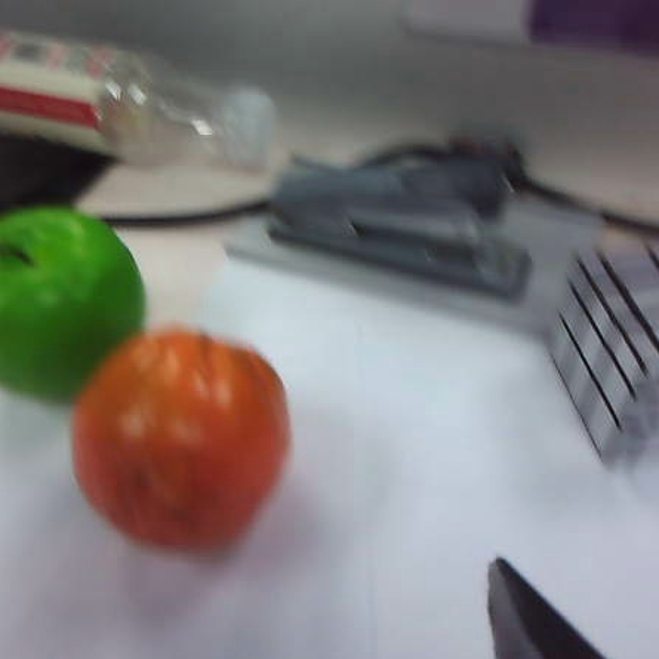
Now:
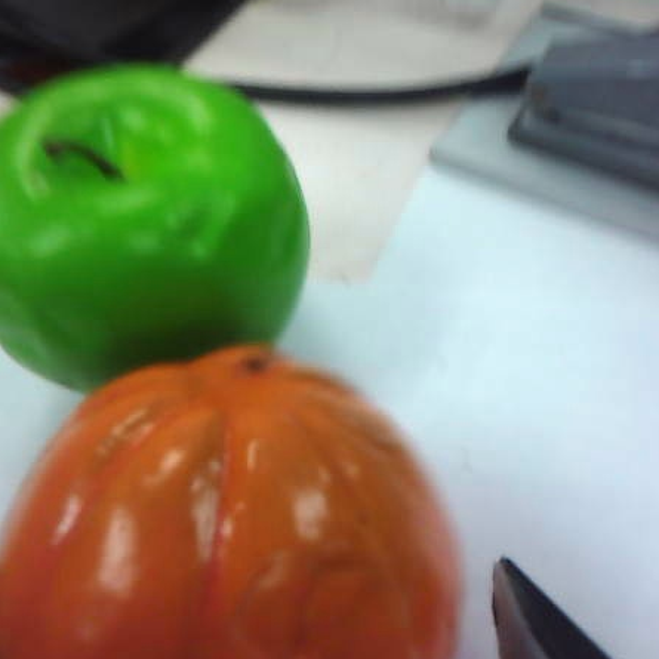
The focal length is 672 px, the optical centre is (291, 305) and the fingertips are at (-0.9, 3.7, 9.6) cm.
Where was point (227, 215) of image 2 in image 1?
[94, 279]
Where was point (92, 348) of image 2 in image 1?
[29, 357]
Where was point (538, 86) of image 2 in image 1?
[276, 203]
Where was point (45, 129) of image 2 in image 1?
out of view
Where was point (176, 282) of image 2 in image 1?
[69, 314]
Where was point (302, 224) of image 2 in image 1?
[138, 283]
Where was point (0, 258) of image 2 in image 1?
out of view
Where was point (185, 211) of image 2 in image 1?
[71, 277]
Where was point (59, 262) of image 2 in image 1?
[8, 310]
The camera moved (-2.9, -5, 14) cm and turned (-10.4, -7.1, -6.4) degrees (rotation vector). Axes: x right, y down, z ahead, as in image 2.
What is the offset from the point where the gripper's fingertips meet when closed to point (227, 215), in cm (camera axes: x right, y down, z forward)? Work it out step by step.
Match in image 1: (94, 279)
Lens distortion: small
With the camera's turn undone = (94, 279) rotated by (10.4, 7.1, 6.4) degrees = (189, 140)
Disparity in y = 140 - 215 = -75 px
Pixels from centre = 140 - 305 = -165 px
Depth = (focal length * move down - pixels from centre * move ahead) / disparity = (672 * (-5) - (-165) * 14) / (-75) = (-3360 - (-2310)) / (-75) = -1050 / (-75) = 14.0 cm
Right of the camera = (x - centre x) * depth / focal length = (227 - 291) * 14.0 / 672 = -1.3 cm
Down from the camera = (y - centre y) * depth / focal length = (215 - 305) * 14.0 / 672 = -1.9 cm
Offset = (right, down, depth) - fingertips = (-1.3, -1.9, 14.0) - (-0.9, 3.7, 9.6) = (-0.4, -5.6, 4.4) cm
Is that point where the fingertips would close? no
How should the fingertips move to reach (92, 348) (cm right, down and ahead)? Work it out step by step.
Match in image 1: (29, 357)
Lens distortion: small
With the camera's turn undone = (29, 357) rotated by (10.4, 7.1, 6.4) degrees = (122, 211)
Disparity in y = 211 - 348 = -137 px
Pixels from centre = 211 - 305 = -94 px
Depth = (focal length * move down - pixels from centre * move ahead) / disparity = (672 * (-5) - (-94) * 14) / (-137) = (-3360 - (-1316)) / (-137) = -2044 / (-137) = 14.9 cm
Right of the camera = (x - centre x) * depth / focal length = (92 - 291) * 14.9 / 672 = -4.4 cm
Down from the camera = (y - centre y) * depth / focal length = (348 - 305) * 14.9 / 672 = 1.0 cm
Offset = (right, down, depth) - fingertips = (-4.4, 1.0, 14.9) - (-0.9, 3.7, 9.6) = (-3.5, -2.7, 5.3) cm
Is that point where the fingertips would close? no
